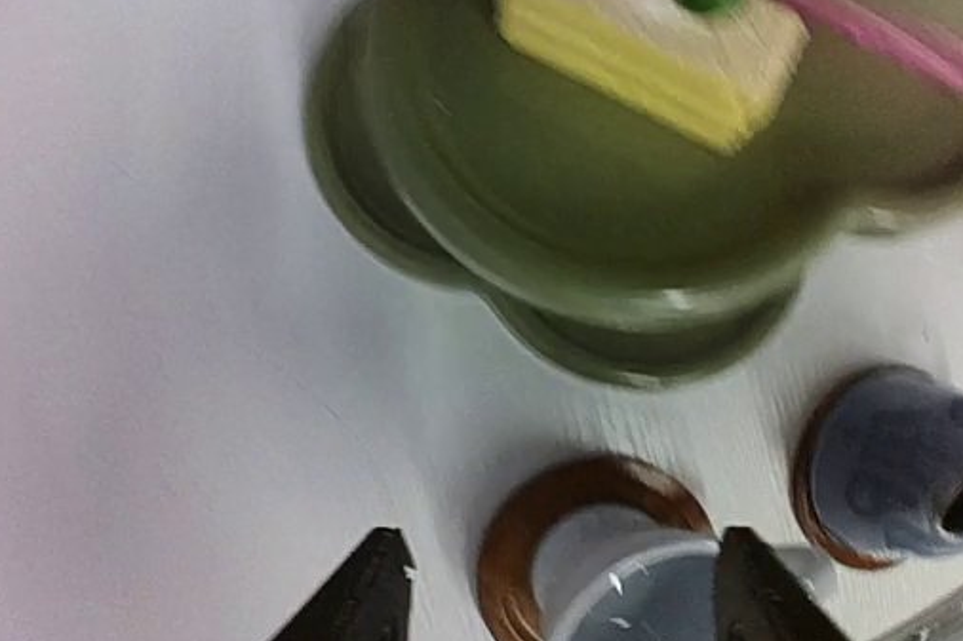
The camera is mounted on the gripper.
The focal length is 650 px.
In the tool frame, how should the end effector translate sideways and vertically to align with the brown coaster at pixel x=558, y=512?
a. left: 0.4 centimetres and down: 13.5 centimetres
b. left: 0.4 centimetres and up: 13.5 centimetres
a.
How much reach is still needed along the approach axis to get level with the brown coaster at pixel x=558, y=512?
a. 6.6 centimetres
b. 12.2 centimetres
b.
